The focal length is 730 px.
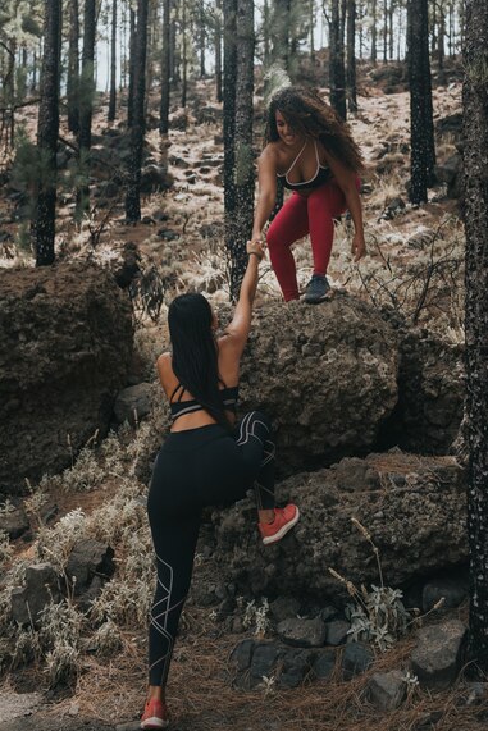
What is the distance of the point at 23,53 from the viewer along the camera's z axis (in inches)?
1865

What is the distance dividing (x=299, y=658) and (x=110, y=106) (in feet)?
108

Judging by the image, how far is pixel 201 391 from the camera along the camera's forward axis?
381 cm

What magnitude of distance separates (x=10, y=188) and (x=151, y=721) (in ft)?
73.1

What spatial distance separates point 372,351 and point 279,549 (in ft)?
5.01

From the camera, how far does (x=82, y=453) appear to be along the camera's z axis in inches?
287

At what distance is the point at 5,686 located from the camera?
4.43m

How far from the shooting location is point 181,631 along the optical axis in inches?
185

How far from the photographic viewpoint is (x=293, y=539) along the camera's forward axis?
14.7 feet

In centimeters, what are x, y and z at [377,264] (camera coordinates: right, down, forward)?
(193, -146, 1060)

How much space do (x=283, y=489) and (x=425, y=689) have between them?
158cm

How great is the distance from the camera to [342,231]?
40.8 feet

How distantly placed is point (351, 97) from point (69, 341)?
2512 cm

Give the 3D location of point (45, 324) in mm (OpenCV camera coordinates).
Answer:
(-1975, -408, 7305)

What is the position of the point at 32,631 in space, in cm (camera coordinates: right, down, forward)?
(-135, 170, 473)

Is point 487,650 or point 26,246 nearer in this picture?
point 487,650

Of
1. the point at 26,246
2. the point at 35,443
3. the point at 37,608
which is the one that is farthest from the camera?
the point at 26,246

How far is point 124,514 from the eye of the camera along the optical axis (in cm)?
582

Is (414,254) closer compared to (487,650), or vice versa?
(487,650)

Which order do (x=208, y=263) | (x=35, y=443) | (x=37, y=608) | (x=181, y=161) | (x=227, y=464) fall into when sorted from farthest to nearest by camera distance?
(x=181, y=161)
(x=208, y=263)
(x=35, y=443)
(x=37, y=608)
(x=227, y=464)

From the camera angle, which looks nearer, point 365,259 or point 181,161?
point 365,259

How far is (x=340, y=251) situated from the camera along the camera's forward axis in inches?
433

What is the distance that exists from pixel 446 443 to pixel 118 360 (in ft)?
12.4
